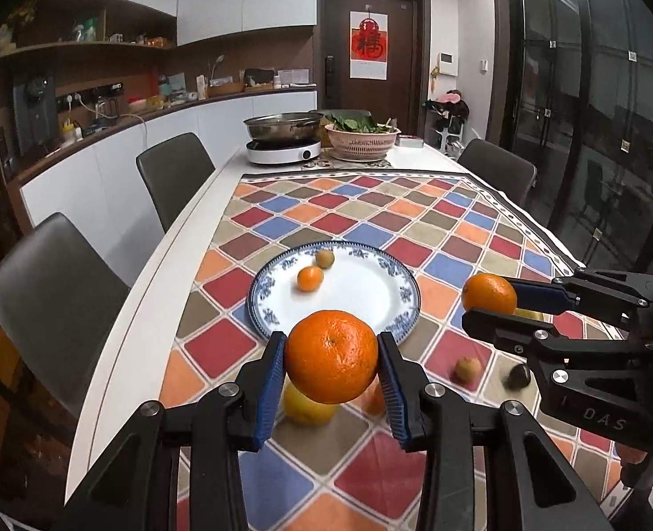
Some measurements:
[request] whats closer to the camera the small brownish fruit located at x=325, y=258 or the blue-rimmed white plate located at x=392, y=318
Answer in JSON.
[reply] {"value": "blue-rimmed white plate"}
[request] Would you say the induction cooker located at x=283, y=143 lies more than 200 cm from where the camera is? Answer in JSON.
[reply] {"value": false}
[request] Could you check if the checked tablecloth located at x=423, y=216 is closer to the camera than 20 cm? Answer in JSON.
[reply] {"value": false}
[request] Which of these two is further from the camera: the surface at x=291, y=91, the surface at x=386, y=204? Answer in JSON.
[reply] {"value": "surface at x=291, y=91"}
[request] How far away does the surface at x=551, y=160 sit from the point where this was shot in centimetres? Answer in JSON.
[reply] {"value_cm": 116.7}
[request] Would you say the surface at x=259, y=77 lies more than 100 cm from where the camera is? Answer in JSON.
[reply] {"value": true}
